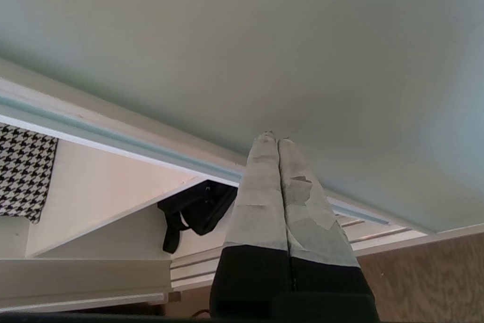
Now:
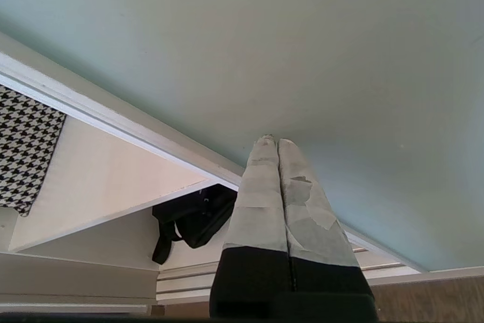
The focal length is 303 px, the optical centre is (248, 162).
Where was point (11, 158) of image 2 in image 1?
[15, 169]
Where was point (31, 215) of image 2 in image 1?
[42, 221]
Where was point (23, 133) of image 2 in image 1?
[22, 144]
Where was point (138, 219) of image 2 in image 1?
[144, 213]
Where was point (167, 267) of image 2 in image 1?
[179, 255]
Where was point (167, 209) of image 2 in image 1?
[171, 200]
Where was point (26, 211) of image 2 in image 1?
[36, 218]
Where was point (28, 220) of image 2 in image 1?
[40, 226]
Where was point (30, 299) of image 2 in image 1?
[53, 299]
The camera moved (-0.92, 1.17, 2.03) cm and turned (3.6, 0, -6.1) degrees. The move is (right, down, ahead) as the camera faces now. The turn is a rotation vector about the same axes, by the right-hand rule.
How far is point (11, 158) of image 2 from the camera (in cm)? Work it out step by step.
In image 1: (15, 169)
Lens distortion: small
Without the rotation = (15, 169) rotated by (-3.6, 0, 6.1) degrees = (14, 163)
Shift in y = 163 - 158 = 5 px, too small to triangulate
Depth ≈ 69.3 cm
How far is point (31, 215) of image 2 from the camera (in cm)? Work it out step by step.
In image 1: (42, 221)
Lens distortion: small
Without the rotation = (42, 221) rotated by (-3.6, 0, 6.1) degrees = (33, 218)
Shift in y = 218 - 215 = 3 px, too small to triangulate
Depth ≈ 70.7 cm
